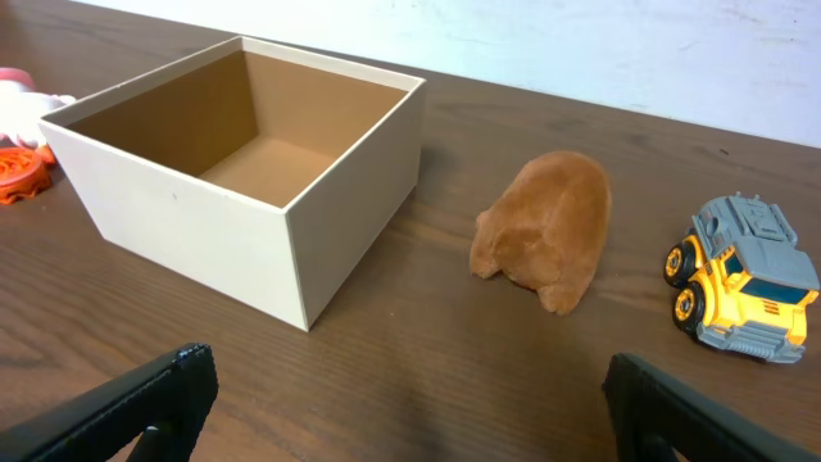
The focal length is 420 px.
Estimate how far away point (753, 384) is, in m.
0.261
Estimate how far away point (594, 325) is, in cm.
28.9
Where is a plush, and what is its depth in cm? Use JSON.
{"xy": [540, 238], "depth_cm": 26.5}
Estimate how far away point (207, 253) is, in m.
0.253
